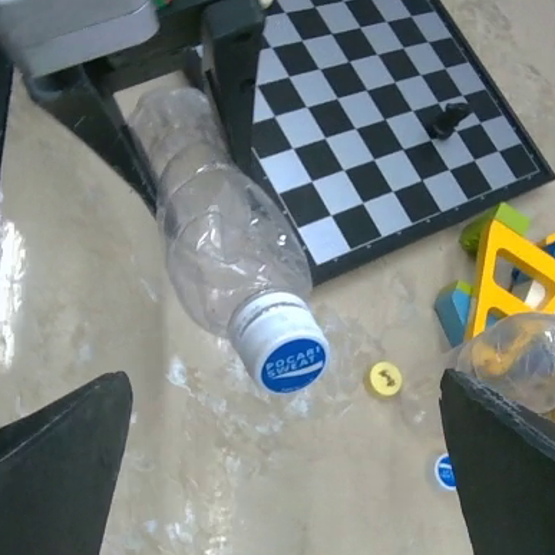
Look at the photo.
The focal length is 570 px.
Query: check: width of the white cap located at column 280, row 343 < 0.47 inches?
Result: No
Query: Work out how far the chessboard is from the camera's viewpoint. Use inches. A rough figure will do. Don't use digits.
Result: Twenty-two inches
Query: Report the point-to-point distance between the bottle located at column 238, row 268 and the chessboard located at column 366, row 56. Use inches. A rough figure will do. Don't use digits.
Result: Seventeen inches
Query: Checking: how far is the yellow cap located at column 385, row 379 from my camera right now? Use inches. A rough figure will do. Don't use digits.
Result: Nineteen inches
